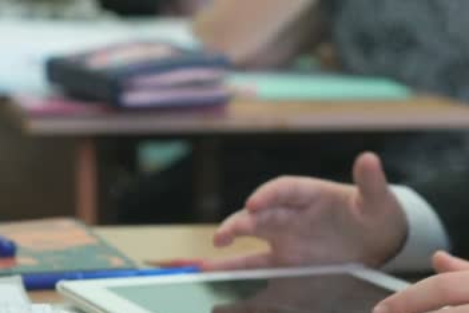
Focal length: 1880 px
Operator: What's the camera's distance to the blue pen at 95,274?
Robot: 1.243 m
